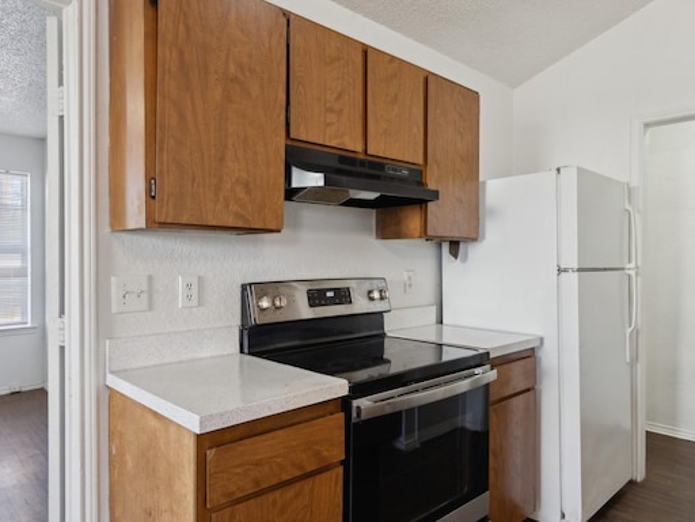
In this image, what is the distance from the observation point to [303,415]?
1.35 metres

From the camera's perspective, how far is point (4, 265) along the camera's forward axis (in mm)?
4717

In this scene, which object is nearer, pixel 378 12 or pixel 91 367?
pixel 91 367

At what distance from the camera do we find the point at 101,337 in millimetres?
1602

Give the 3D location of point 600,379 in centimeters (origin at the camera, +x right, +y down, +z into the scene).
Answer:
(121, 57, 238)

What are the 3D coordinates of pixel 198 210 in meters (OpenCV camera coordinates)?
(-0.43, -0.15, 1.46)

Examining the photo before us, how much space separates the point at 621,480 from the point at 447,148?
6.36 feet

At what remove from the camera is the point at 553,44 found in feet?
9.69

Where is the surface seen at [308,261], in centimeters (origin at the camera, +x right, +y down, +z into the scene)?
(-16, 0, 217)

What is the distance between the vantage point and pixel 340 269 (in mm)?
2283

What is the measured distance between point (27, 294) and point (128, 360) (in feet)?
13.0

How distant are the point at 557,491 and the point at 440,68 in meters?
2.24

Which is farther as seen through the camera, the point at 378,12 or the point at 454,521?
the point at 378,12

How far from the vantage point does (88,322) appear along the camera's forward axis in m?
1.57

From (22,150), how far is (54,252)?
12.5 feet

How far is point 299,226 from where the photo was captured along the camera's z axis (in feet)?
7.00

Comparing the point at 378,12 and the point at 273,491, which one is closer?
the point at 273,491

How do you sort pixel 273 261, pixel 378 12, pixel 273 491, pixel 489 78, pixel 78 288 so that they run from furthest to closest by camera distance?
pixel 489 78 > pixel 378 12 > pixel 273 261 > pixel 78 288 > pixel 273 491

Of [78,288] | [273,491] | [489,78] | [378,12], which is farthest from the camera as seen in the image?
[489,78]

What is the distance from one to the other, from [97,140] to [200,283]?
0.57m

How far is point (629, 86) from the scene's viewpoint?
9.43 ft

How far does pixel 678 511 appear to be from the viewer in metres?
2.44

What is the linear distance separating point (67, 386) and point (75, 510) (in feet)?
1.24
